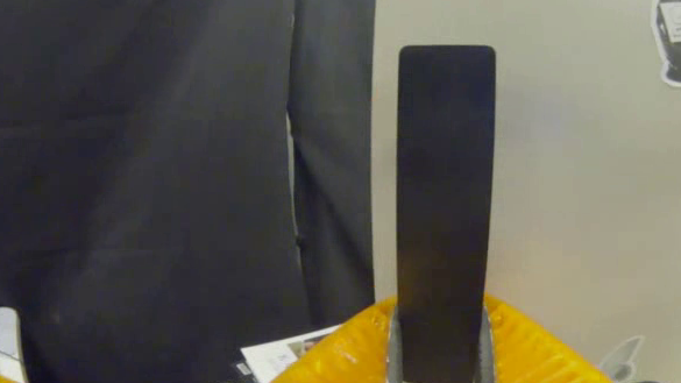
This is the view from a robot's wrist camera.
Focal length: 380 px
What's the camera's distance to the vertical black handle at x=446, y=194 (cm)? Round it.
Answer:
~11 cm
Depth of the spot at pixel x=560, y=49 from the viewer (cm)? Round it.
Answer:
~11 cm
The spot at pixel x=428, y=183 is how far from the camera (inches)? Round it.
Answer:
~4 in
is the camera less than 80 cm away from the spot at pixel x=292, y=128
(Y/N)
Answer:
N
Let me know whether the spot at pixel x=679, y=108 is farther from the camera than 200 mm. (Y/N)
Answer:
N
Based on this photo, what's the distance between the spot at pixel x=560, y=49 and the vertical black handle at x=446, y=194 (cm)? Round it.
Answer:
~8 cm
